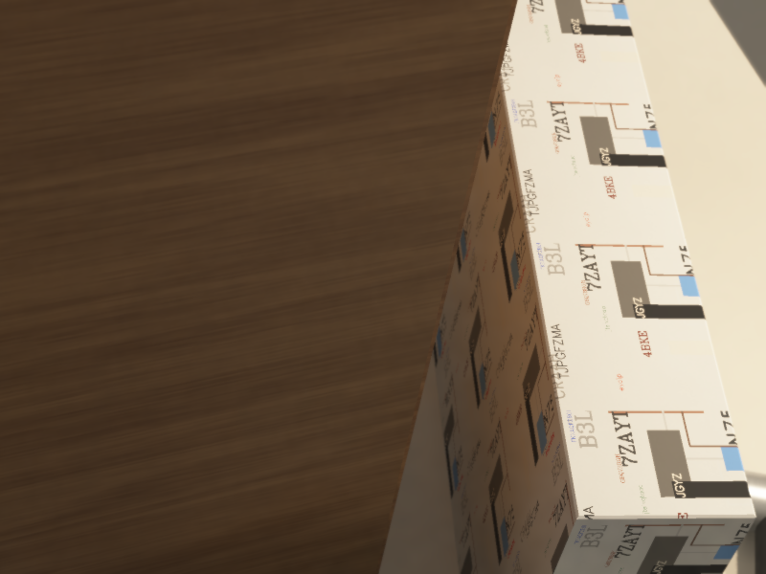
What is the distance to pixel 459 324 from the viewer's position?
69.5 centimetres

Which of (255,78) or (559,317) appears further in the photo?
(559,317)

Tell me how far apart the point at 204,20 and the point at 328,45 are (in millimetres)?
31

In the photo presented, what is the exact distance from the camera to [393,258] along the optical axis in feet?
1.337

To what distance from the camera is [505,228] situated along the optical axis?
60.5 centimetres

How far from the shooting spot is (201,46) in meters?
0.325

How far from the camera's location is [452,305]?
0.712 meters

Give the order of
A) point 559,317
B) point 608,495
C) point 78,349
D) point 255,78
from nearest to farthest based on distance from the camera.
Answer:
point 255,78, point 78,349, point 608,495, point 559,317

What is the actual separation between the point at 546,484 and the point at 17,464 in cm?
19.2

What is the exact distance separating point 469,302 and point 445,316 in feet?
0.187

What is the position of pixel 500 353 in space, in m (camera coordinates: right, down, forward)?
(0.046, 0.026, 0.610)

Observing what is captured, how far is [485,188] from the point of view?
64.1 cm

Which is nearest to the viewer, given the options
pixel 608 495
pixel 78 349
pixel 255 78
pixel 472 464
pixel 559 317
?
pixel 255 78

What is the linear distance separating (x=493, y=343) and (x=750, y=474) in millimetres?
162

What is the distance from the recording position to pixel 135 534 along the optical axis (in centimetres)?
47.4

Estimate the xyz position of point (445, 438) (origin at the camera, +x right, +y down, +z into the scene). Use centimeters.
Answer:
(2.9, 7.0, 72.4)

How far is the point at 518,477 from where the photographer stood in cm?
57.7

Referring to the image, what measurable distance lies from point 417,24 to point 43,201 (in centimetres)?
9.1

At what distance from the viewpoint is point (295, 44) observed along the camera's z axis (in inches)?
13.16

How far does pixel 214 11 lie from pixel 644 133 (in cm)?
31.8

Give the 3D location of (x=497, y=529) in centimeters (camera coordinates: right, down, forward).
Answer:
(4.5, 9.5, 61.1)

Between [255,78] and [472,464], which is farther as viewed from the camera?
[472,464]

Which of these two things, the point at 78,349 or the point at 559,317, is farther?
the point at 559,317
